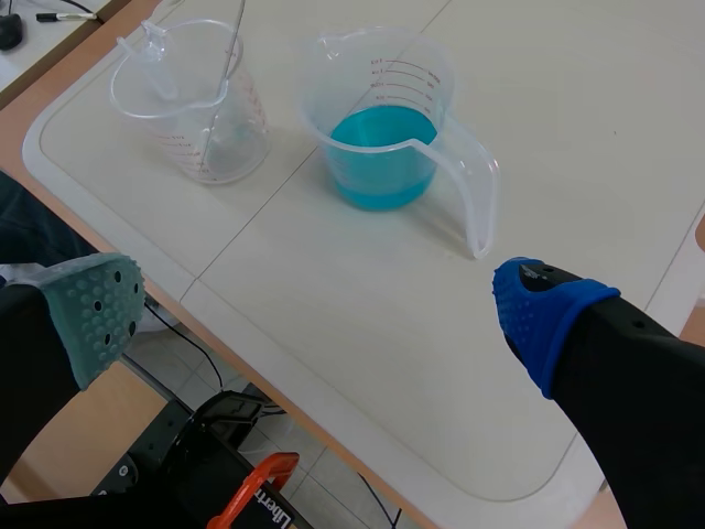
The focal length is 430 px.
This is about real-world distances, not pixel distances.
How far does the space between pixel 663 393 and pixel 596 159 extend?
29.1 centimetres

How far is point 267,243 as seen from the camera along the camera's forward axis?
31.9 centimetres

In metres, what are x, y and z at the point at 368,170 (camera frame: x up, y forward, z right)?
(0.055, 0.258, 0.005)

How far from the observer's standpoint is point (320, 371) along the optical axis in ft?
0.905

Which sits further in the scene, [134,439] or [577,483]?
[134,439]

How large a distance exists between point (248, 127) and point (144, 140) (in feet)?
0.430

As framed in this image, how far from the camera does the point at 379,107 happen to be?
0.301m

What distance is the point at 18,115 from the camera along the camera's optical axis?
759 mm

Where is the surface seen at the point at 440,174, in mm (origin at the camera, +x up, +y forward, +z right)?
(65, 321, 60)

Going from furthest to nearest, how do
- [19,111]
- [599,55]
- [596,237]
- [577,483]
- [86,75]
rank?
[19,111]
[86,75]
[599,55]
[596,237]
[577,483]

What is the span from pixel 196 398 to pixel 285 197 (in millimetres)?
1092

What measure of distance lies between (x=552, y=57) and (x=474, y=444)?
30.9 centimetres

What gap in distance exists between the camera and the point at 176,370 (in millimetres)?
1274

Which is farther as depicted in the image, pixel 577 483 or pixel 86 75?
pixel 86 75

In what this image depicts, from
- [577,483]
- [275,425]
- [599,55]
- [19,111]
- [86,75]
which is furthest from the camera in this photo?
[275,425]

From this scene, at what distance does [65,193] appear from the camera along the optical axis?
36.7 centimetres

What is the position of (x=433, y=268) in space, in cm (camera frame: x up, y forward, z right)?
(-0.4, 29.4, 5.0)

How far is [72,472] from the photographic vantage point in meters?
0.484

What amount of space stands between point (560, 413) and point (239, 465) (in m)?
0.346

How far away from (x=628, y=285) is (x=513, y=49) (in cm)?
22.0

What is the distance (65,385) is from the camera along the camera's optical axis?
3.52 inches

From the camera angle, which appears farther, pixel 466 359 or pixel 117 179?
pixel 117 179

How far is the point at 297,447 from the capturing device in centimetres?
110.4
